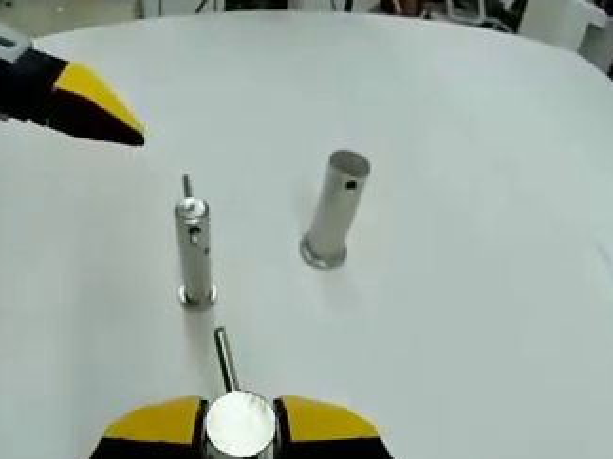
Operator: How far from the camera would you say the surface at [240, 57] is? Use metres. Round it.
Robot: Roughly 0.38 metres
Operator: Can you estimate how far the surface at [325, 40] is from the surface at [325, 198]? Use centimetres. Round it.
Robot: Roughly 32 centimetres
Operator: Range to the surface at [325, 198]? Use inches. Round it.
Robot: Roughly 8 inches
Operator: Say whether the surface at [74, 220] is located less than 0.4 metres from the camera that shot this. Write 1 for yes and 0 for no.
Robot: 1
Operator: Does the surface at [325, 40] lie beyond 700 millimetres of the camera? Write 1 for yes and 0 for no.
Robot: 0
